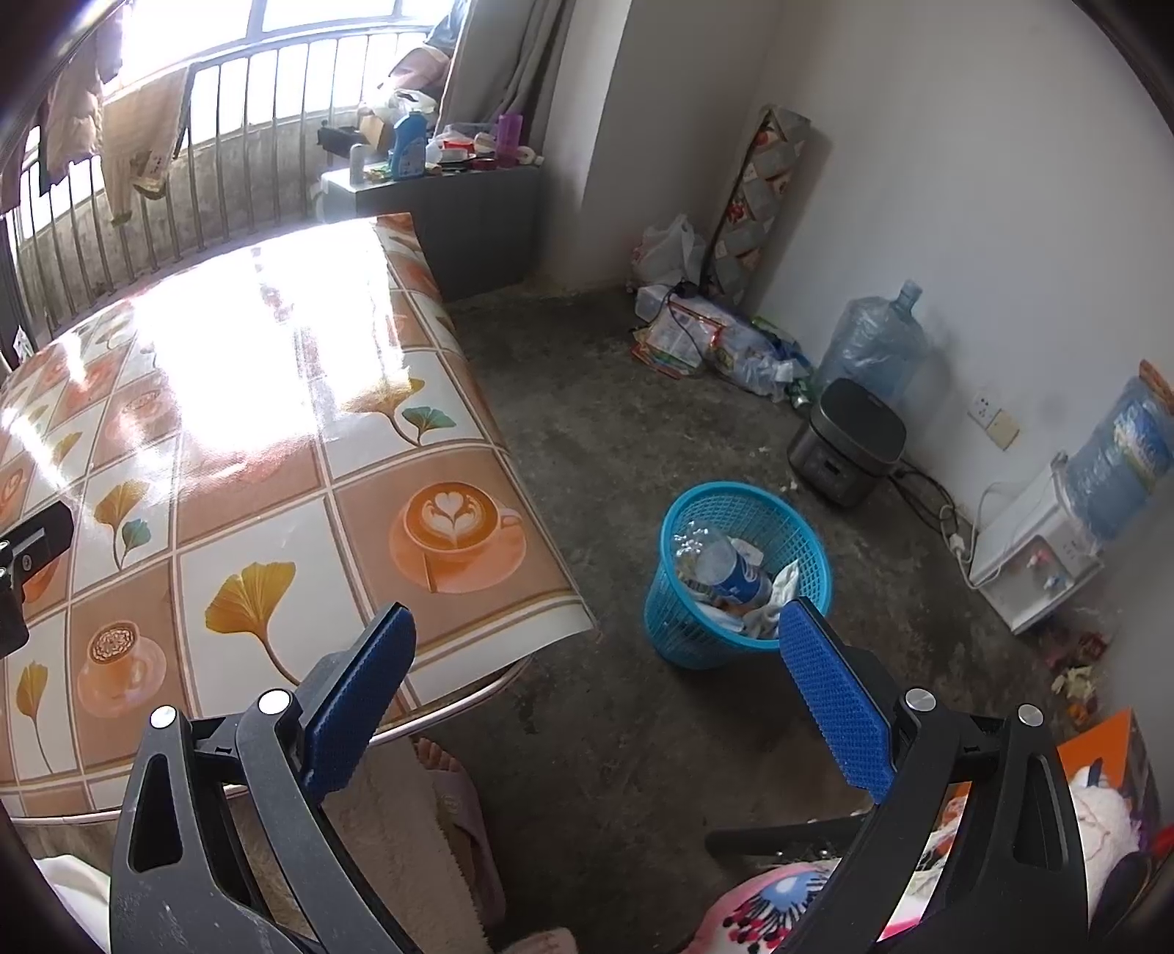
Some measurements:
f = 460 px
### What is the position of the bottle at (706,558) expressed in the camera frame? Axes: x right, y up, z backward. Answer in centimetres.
(13.6, -9.1, -55.0)

